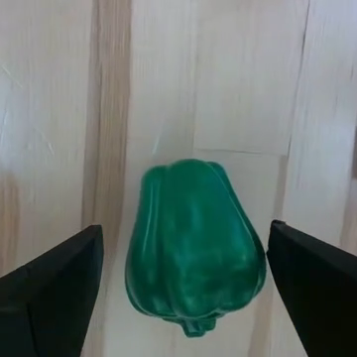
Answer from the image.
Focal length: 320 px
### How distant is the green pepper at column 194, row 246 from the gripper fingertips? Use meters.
0.012 meters

